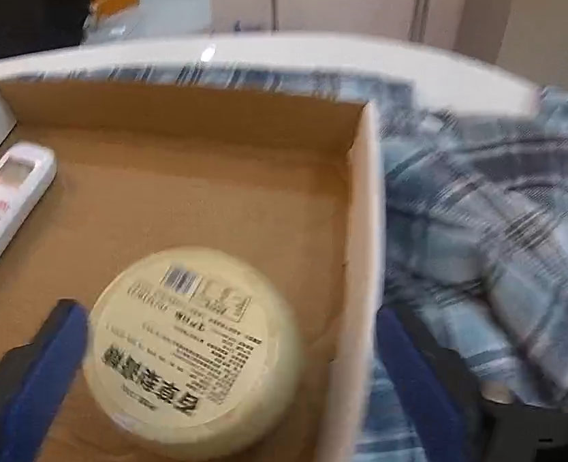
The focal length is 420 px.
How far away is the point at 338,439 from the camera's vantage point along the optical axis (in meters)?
0.123

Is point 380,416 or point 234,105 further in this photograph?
point 234,105

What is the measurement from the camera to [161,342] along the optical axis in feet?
0.409

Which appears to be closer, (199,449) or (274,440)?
(199,449)

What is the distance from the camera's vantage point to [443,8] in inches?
49.43

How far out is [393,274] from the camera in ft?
0.626

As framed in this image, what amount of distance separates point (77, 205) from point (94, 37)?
1918 mm

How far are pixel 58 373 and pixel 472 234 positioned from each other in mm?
165

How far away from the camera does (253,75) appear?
0.925 ft

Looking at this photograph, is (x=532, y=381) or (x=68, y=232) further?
(x=68, y=232)

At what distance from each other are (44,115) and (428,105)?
255 millimetres

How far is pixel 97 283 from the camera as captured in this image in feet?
0.601

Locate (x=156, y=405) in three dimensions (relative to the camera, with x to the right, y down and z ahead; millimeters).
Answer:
(-36, 53, 113)

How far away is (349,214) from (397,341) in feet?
0.367

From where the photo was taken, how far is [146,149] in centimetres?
22.7

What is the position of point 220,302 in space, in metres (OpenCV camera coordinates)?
(-0.020, 0.023, 0.133)

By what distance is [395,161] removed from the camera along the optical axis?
215mm
